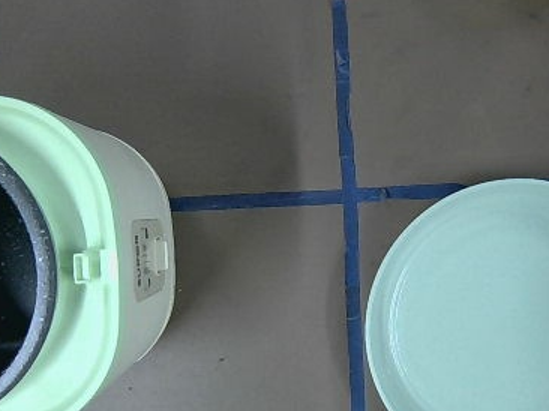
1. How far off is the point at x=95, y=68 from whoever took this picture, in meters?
0.498 m or so.
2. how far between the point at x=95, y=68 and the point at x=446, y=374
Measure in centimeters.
Just about 32.1 cm.
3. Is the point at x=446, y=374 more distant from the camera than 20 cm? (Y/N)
Y
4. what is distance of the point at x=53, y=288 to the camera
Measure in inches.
About 12.3 in.
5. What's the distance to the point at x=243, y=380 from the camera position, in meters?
About 0.490 m from the camera.
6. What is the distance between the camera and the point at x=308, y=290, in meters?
I'd estimate 0.485 m.
